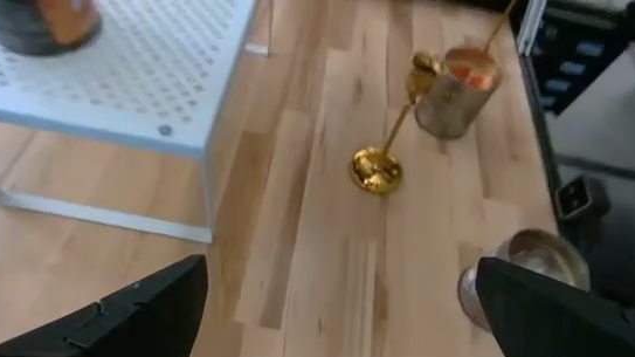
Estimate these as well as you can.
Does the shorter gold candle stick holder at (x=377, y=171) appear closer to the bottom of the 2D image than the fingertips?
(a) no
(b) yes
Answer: (a)
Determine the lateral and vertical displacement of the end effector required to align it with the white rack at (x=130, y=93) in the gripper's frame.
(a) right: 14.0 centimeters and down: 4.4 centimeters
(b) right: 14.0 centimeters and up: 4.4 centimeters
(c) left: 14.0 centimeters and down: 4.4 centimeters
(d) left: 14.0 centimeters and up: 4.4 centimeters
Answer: (d)
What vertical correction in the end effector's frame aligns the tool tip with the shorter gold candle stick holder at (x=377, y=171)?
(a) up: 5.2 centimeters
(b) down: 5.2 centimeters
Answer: (b)
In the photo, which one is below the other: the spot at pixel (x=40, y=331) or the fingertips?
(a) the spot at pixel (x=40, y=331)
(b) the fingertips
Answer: (a)
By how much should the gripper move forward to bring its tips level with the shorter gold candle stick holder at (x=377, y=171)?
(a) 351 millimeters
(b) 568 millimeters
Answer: (a)
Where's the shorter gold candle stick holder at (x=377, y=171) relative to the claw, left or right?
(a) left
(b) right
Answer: (b)
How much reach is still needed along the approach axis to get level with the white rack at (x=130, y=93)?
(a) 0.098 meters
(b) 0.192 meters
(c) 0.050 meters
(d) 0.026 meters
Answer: (b)
